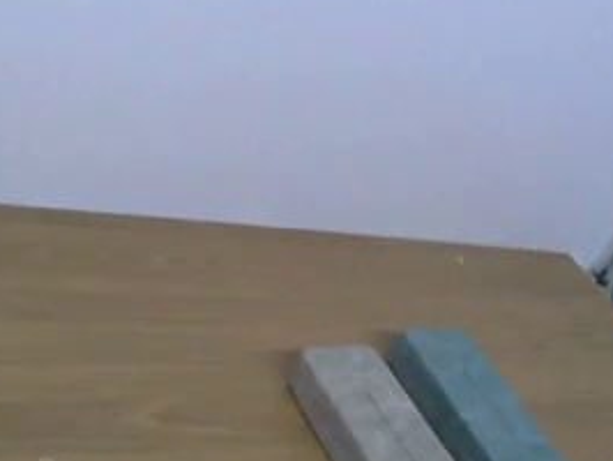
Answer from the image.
**I'd like to know which is nearer the camera: the point at x=176, y=236 or the point at x=3, y=280.
A: the point at x=3, y=280
B: the point at x=176, y=236**
A

**How far do you reckon the point at x=591, y=109 is from the point at x=3, y=280?
A: 57.9 centimeters
B: 89.0 centimeters
C: 136.9 centimeters
D: 37.7 centimeters**
A

**Which is at a greater distance from the camera, the point at x=591, y=109 or the point at x=531, y=406?
A: the point at x=591, y=109
B: the point at x=531, y=406**
A

**Where along the depth axis is the point at x=392, y=157, counting from the camera?
A: 83.8 centimeters
B: 41.7 centimeters**
A

**What depth would a depth sensor at the camera report for the point at x=577, y=409?
A: 77.1 centimeters
B: 129.7 centimeters**
A

**For this image, determine the depth of the point at x=425, y=114.
A: 397.5 centimeters
B: 138.8 centimeters
C: 234.8 centimeters
D: 82.0 centimeters**
D

